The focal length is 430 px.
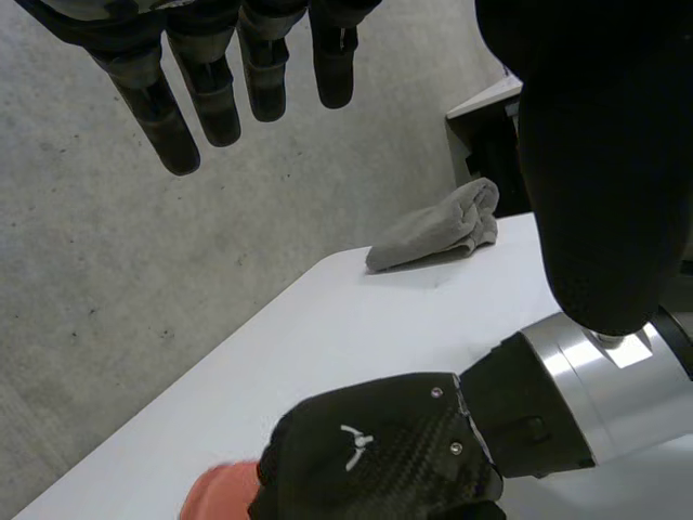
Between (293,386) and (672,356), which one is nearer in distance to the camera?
(672,356)

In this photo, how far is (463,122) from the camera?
6.108 ft

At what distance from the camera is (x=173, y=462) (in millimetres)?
479

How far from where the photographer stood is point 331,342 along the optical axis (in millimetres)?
592

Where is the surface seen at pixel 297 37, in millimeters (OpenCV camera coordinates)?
(-126, -568, 1060)

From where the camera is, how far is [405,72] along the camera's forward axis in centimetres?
150.1

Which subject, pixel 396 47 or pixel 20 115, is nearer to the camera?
pixel 20 115

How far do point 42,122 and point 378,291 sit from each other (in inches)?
21.66

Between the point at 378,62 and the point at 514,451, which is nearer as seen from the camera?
the point at 514,451

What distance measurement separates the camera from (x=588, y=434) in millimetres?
185

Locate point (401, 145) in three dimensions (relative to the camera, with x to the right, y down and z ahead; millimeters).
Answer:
(177, -391, 1407)

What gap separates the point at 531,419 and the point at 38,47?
772 millimetres

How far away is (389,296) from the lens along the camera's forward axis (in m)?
0.66

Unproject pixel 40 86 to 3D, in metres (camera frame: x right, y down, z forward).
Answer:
(-0.439, -0.254, 0.602)

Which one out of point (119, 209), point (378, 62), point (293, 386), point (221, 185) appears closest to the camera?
point (293, 386)

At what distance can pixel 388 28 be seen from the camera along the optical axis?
56.74 inches

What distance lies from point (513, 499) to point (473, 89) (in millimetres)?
2097

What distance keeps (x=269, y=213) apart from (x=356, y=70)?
60.8 cm

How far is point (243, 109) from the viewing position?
0.89m

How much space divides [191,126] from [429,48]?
4.109 ft

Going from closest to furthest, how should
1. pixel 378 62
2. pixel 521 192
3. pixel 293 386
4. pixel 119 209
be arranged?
pixel 293 386 → pixel 119 209 → pixel 378 62 → pixel 521 192

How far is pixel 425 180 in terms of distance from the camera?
1.51 metres

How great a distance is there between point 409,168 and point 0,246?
45.22 inches
